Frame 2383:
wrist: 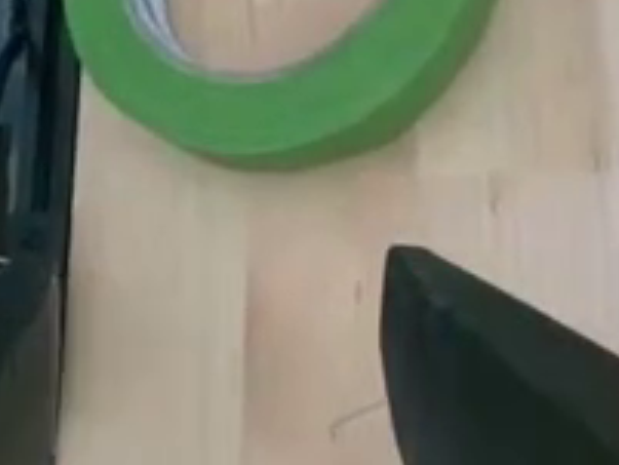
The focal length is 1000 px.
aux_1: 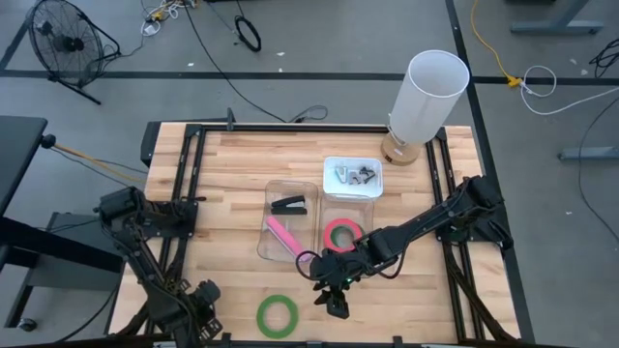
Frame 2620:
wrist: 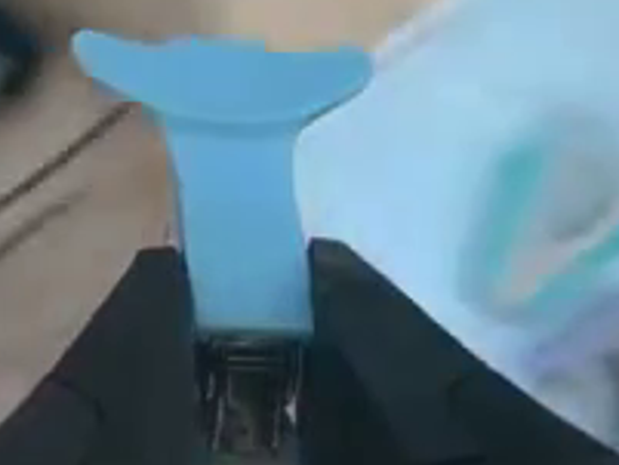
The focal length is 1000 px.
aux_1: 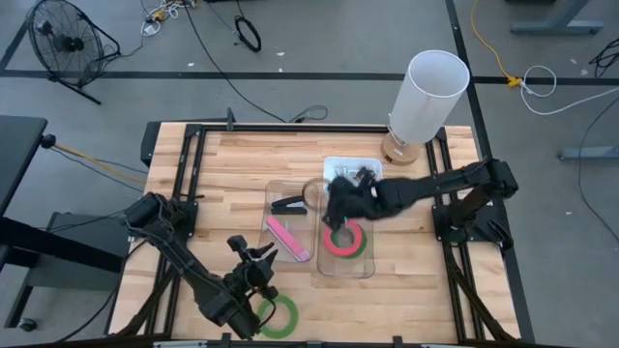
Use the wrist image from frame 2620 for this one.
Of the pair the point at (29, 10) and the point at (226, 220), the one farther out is the point at (29, 10).
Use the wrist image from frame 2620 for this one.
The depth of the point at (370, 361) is 0.081m.
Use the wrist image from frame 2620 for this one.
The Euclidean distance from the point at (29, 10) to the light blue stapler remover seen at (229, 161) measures 0.223m.
